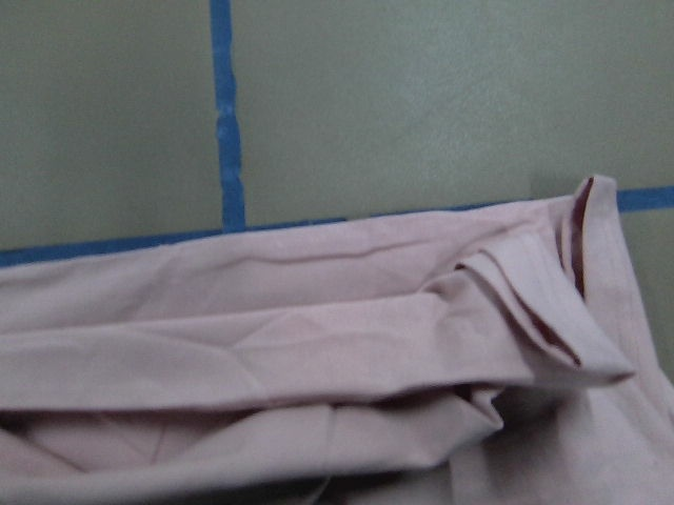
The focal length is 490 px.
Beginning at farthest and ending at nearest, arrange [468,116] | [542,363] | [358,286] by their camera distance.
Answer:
[468,116]
[358,286]
[542,363]

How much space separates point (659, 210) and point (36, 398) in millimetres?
262

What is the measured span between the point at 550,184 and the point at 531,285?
5.5 cm

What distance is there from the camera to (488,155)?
0.21 meters

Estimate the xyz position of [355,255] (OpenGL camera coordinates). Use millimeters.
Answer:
(7, -2, -199)

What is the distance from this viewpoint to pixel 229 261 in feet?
0.66

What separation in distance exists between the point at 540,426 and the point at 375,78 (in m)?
0.16

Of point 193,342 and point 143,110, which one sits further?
point 143,110

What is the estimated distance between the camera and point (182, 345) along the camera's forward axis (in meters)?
0.19

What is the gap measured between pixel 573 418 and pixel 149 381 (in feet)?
0.52

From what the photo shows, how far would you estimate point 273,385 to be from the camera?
17.7 centimetres

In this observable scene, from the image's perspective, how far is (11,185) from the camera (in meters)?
0.21

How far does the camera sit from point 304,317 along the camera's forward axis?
190 mm

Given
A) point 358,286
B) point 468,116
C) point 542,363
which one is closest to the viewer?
point 542,363

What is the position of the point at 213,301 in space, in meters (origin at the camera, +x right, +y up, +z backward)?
(-0.051, -0.020, -0.197)

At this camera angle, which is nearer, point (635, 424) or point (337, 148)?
point (635, 424)

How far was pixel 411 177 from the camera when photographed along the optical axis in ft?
0.69

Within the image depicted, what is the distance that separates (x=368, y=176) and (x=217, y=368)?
10.1cm

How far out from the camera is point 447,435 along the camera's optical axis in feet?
0.56

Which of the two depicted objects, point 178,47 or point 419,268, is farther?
point 178,47

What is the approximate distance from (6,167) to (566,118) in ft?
0.82

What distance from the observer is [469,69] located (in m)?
0.23

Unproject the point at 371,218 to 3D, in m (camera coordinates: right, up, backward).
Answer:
(0.014, 0.014, -0.204)
